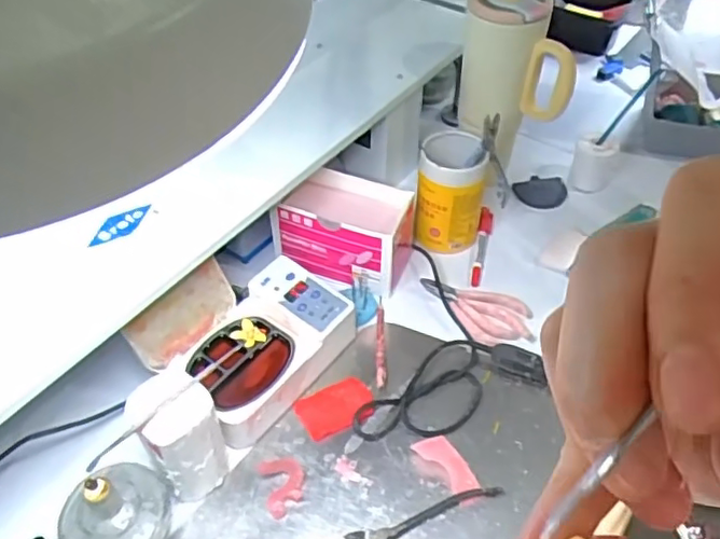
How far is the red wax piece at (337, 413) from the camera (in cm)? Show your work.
Opposite edges: (302, 425), (371, 392)
Actual size: about 8.1 cm
Size in the image = sqrt((371 - 302)^2 + (425 - 392)^2) = 76 px
Focal length: about 650 px
Distance = focal length * actual size / size in the image = 650 * 8.1 / 76 = 69.3 cm
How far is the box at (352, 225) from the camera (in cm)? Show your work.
Opposite edges: (272, 210), (410, 253)
Actual size: about 17.5 cm
Size in the image = sqrt((410 - 272)^2 + (253 - 210)^2) = 145 px
Distance = focal length * actual size / size in the image = 650 * 17.5 / 145 = 78.4 cm
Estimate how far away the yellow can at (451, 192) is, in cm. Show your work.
Opposite edges: (458, 130), (443, 254)
Actual size: about 15.6 cm
Size in the image = sqrt((458 - 443)^2 + (254 - 130)^2) = 125 px
Distance = focal length * actual size / size in the image = 650 * 15.6 / 125 = 81.1 cm
